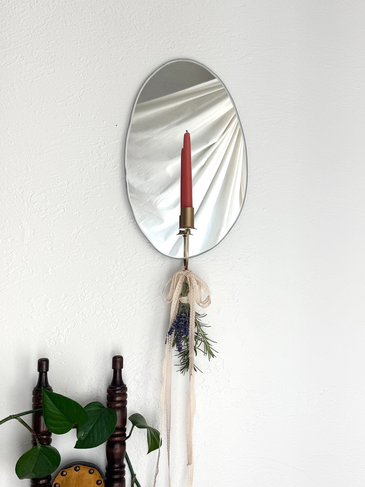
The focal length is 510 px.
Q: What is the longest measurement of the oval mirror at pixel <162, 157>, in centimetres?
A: 41.7
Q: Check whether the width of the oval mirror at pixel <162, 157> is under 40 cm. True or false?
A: True.
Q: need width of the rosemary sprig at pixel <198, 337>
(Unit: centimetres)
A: 7.1
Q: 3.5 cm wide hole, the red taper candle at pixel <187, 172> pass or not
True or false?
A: True.
